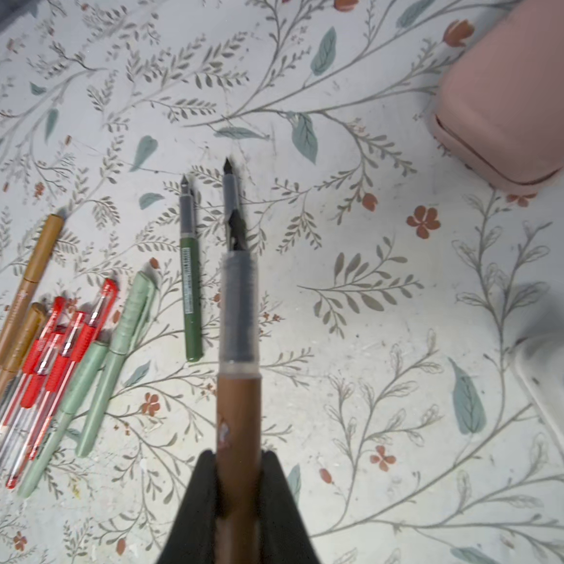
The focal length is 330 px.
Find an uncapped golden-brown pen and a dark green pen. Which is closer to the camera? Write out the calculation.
Uncapped golden-brown pen: pixel (238, 402), depth ~ 7.6 cm
Dark green pen: pixel (192, 282), depth ~ 22.4 cm
Compare the depths: 7.6 < 22.4
Answer: uncapped golden-brown pen
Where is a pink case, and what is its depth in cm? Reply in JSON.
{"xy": [548, 85], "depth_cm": 14.5}
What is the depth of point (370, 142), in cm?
20.0
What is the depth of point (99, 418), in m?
0.245
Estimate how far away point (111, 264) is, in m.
0.263
